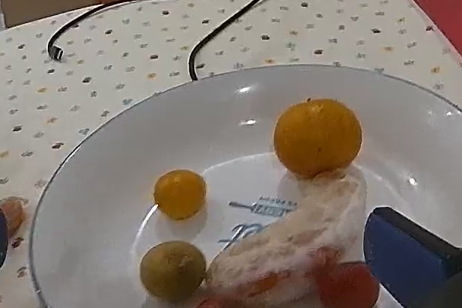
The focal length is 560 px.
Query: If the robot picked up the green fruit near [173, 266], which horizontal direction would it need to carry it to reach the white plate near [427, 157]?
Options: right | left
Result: right
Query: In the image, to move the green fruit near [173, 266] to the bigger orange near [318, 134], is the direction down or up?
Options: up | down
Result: up
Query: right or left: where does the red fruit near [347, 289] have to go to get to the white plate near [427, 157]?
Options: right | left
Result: right
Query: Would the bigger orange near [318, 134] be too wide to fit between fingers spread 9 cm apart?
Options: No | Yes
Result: No
